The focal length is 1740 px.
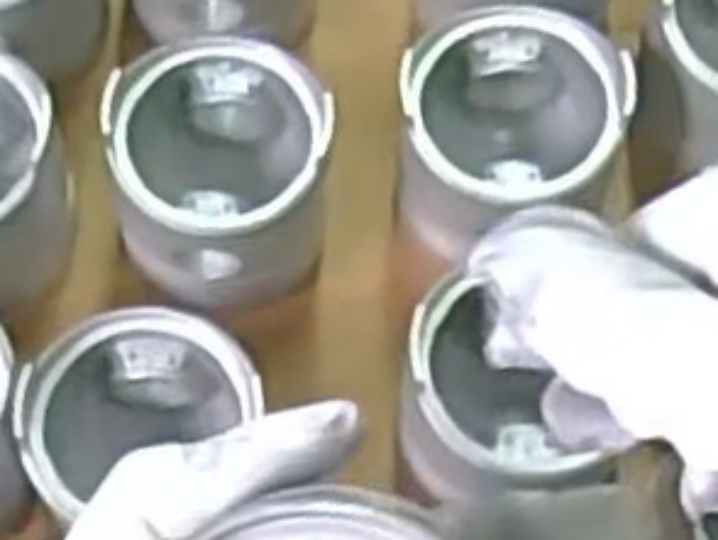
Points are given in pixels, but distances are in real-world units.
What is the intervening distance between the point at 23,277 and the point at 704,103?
0.920 feet

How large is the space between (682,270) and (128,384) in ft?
1.166

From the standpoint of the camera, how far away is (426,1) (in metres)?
0.766

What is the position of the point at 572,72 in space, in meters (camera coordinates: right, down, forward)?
(0.084, -0.078, 0.689)

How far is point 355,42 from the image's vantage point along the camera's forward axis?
0.771 m

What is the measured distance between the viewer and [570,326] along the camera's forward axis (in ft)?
1.042

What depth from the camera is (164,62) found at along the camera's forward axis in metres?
0.670

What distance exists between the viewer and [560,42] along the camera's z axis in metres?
0.677

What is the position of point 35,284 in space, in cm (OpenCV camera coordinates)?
(-13.3, 0.6, 70.9)

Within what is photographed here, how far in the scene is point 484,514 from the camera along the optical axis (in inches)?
16.45

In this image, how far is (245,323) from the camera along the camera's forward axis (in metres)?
0.684

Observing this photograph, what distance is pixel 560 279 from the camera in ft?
1.042

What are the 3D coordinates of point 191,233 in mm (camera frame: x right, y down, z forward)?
(-63, -14, 654)

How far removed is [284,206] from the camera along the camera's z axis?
2.158 feet

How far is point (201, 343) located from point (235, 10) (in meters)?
0.158
